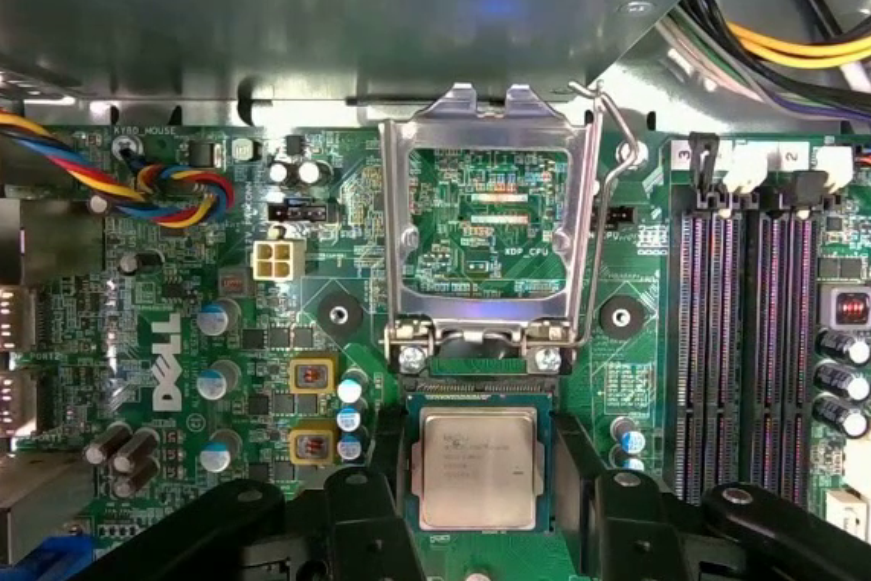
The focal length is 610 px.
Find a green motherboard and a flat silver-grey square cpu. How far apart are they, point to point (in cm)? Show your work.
Green motherboard: at (185, 279), depth ≈ 16.0 cm
Flat silver-grey square cpu: at (476, 465), depth ≈ 15.6 cm
Offset in the image plane ≈ 9.1 cm
Depth offset = 16.0 − 15.6 = 0.4 cm
Distance = √(offset in the image plane² + depth offset²) = √(9.1² + 0.4²) = 9.1 cm
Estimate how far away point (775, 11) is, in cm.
16.7
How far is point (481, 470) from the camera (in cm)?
15.6
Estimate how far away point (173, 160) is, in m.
0.16
